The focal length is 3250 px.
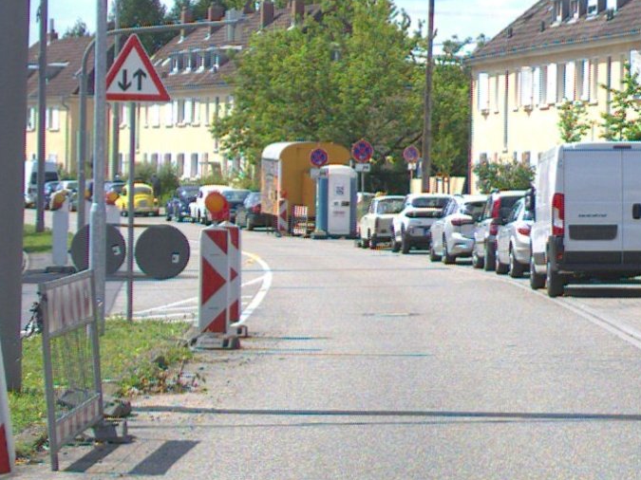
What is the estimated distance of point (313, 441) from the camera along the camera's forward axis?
804 inches

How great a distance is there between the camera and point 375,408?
23100mm

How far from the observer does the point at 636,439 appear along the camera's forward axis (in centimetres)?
1997

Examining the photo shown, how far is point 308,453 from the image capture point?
1933cm

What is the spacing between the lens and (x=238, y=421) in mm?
22138

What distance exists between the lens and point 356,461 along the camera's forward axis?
61.5 ft

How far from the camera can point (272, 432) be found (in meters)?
21.2

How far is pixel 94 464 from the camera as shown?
1887cm

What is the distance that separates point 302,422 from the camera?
21991mm

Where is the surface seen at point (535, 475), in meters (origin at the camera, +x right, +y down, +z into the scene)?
(1.16, 1.27, 17.52)

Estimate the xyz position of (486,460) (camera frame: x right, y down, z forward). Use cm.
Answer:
(95, 125, 1856)
